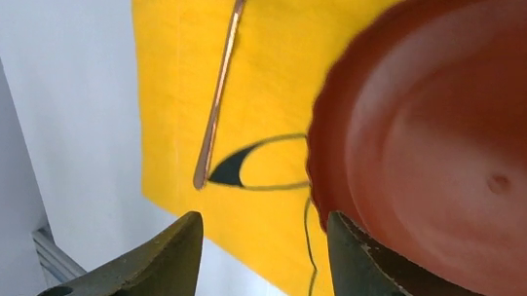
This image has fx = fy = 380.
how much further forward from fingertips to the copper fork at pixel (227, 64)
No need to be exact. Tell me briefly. Something like 4 inches.
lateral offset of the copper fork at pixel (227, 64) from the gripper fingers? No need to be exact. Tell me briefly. For the copper fork at pixel (227, 64): 1 inch left.
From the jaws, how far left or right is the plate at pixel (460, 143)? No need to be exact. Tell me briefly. 3 inches right.
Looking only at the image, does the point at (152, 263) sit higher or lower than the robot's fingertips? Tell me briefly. In the image, the point at (152, 263) appears lower than the robot's fingertips.
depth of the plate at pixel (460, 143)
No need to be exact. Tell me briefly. 7 inches.
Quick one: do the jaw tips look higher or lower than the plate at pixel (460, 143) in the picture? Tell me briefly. The jaw tips are lower in the picture.
